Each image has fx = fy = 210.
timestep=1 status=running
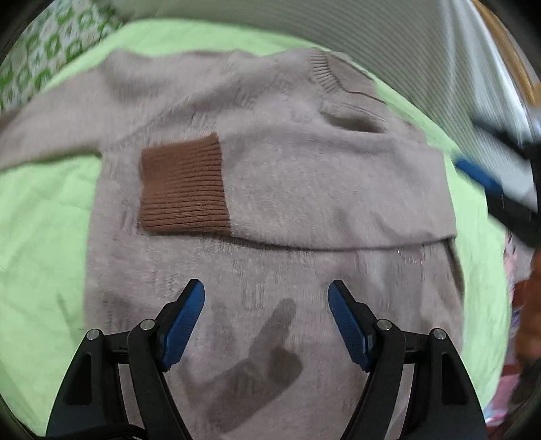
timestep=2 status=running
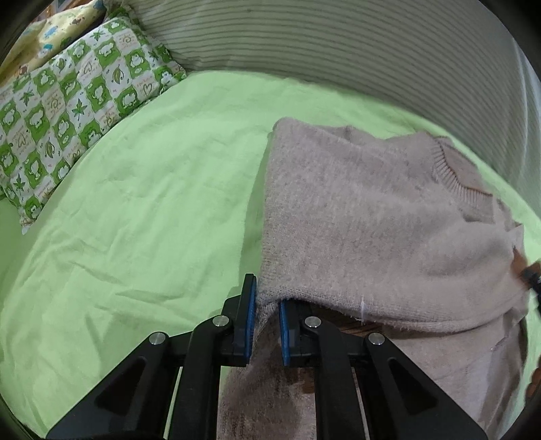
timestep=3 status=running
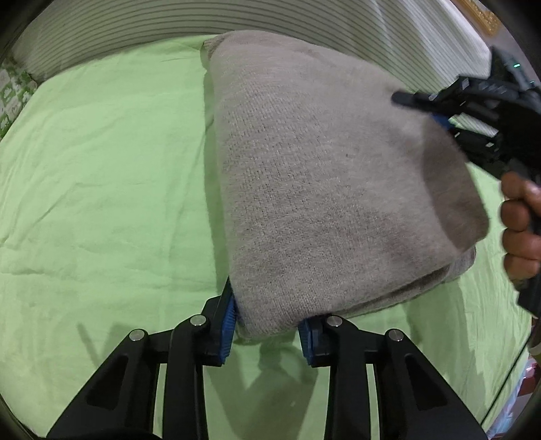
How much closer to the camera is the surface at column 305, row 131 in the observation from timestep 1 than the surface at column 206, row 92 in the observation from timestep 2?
0.045 m
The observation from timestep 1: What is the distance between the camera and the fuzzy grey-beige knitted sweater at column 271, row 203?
0.152 m
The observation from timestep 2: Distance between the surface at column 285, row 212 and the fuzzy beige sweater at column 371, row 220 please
0.051 m
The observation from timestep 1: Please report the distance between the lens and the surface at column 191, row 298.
0.096 m
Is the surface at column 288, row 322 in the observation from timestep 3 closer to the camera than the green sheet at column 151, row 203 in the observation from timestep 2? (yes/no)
yes
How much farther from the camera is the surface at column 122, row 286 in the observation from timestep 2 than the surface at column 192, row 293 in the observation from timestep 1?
0.033 m
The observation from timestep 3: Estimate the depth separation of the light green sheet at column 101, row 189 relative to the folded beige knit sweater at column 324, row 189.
0.032 m
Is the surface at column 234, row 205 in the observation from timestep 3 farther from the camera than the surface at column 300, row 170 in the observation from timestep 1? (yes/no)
no
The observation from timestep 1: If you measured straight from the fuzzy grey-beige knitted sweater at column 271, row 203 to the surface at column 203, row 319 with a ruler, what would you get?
0.096 m
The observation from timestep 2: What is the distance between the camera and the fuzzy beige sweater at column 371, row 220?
0.111 m
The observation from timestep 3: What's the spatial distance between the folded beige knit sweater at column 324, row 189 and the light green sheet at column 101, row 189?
0.168 m
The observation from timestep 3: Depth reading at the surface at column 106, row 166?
0.137 m
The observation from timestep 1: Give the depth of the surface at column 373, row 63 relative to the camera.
0.225 m
